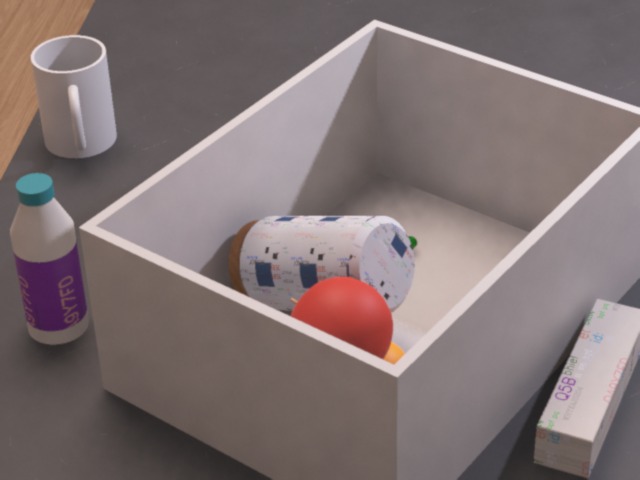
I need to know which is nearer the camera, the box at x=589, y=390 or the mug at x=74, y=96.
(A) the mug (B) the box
B
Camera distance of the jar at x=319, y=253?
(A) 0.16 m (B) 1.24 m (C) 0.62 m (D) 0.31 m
B
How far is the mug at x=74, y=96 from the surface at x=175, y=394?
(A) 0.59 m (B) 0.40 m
B
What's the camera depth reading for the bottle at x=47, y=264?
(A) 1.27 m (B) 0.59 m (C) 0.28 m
A
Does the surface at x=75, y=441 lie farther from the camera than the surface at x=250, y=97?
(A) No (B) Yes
A
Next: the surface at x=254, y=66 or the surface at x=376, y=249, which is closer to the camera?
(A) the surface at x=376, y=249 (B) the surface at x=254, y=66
A
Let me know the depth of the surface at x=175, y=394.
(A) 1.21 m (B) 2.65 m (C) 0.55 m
A
